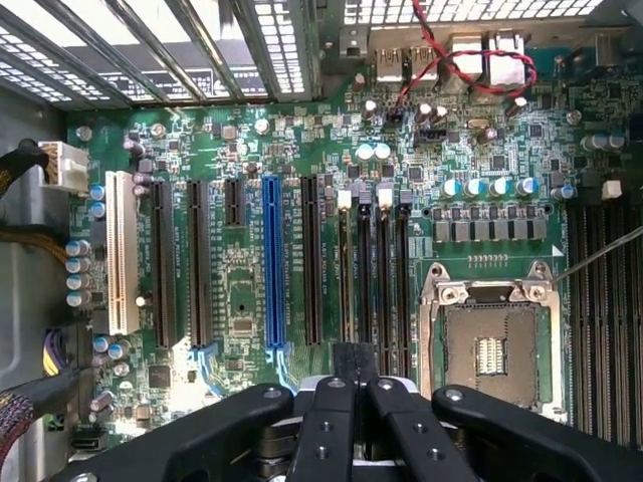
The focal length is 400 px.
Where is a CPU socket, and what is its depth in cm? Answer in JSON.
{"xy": [493, 346], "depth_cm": 21.5}
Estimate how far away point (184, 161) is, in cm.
22.1
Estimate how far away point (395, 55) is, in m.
0.20
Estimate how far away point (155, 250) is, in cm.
21.3
